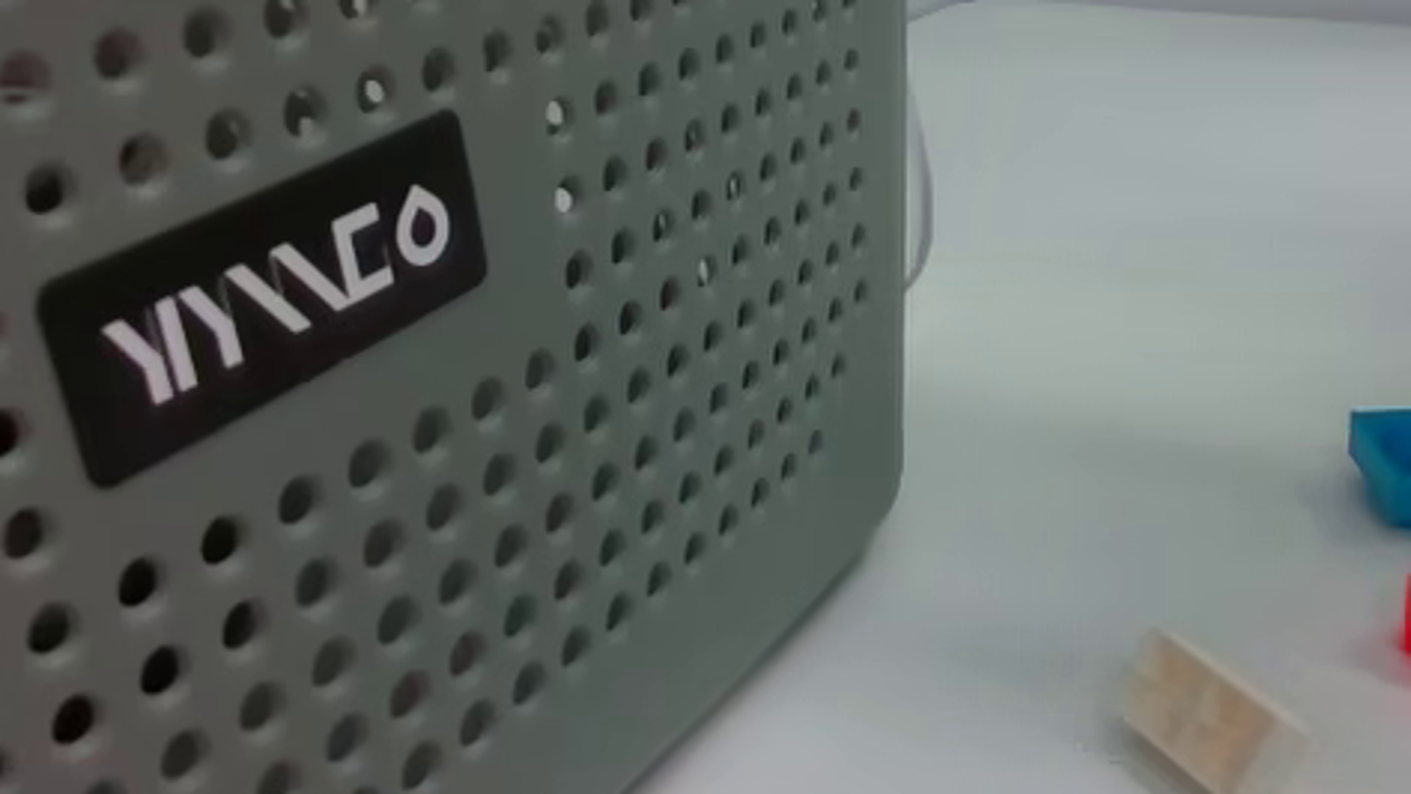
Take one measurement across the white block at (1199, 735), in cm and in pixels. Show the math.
Physical size ≈ 1.6 cm
Endpoints: (1178, 765), (1239, 680)
Apparent size = √((1239 - 1178)² + (765 - 680)²) = 105 px
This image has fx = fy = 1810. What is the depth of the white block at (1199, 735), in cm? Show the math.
Depth = focal length × physical size / apparent size = 1810 × 1.6 / 105 = 27.6 cm
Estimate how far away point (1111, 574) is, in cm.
34.8
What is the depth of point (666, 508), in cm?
26.7
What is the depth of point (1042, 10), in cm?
84.2
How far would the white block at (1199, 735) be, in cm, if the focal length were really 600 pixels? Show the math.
Depth = focal length × physical size / apparent size = 600 × 1.6 / 105 = 9.1 cm
